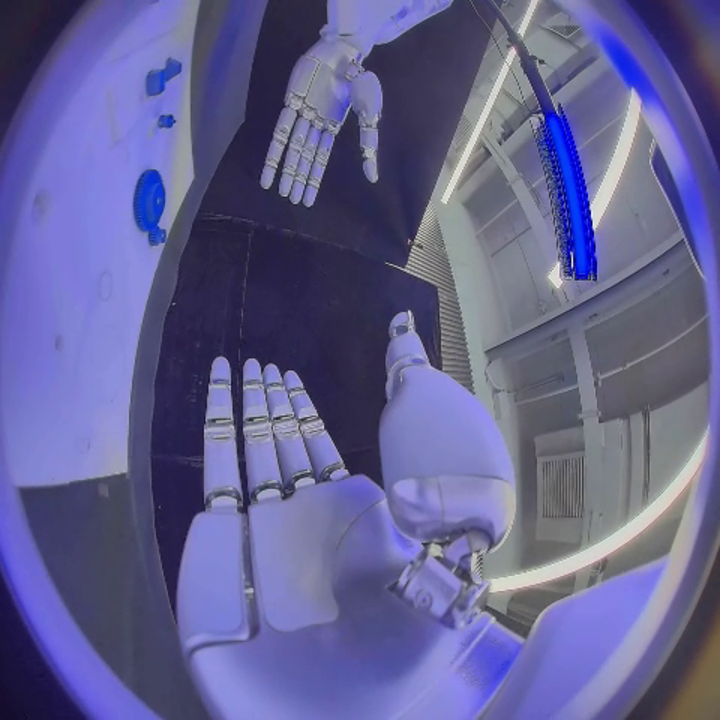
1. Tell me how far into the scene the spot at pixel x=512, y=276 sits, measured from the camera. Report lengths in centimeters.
190.3 cm.
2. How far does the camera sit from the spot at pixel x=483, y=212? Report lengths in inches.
Depth: 84.5 in.
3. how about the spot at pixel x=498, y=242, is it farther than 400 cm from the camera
nope
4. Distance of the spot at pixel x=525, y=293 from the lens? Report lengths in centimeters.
The depth is 174.4 cm.
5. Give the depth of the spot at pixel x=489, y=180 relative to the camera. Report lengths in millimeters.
The depth is 1940 mm.
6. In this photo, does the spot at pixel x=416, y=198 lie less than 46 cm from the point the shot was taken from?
nope
